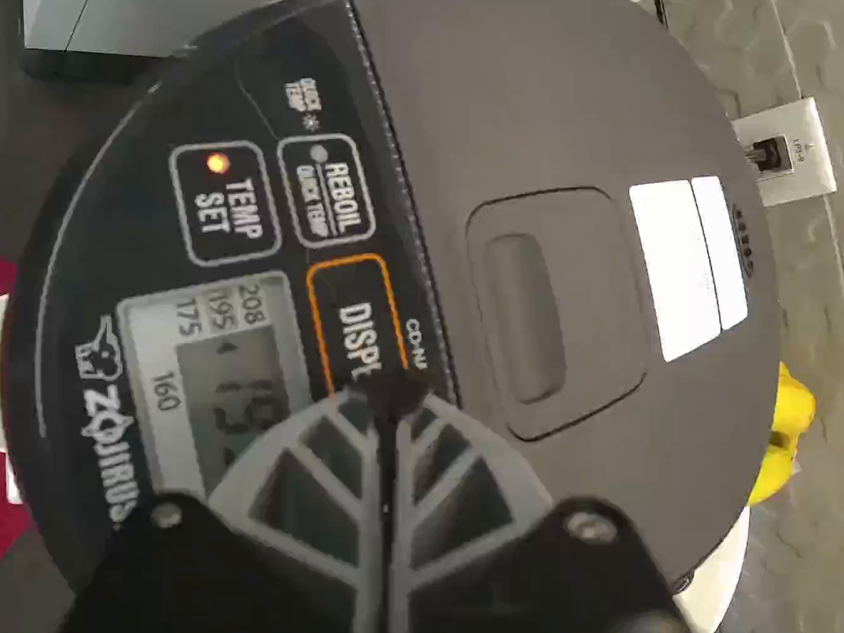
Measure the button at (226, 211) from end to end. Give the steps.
Physical size ≈ 2.2 cm
Edge pixels: (214, 142), (236, 260)
Size in pixels = √((236 − 214)² + (260 − 142)²) = 120 px
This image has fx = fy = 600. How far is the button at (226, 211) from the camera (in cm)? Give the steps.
Distance = focal length × physical size / size in pixels = 600 × 2.2 / 120 = 11.0 cm
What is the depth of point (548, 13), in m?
0.180
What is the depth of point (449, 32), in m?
0.153
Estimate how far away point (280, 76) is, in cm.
12.0
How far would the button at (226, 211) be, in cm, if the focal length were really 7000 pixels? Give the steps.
Distance = focal length × physical size / size in pixels = 7000 × 2.2 / 120 = 128.3 cm
